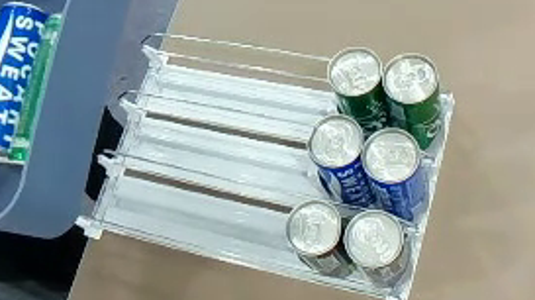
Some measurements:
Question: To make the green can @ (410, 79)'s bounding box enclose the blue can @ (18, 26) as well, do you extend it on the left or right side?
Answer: Left

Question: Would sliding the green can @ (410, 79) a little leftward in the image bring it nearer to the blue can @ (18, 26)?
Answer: Yes

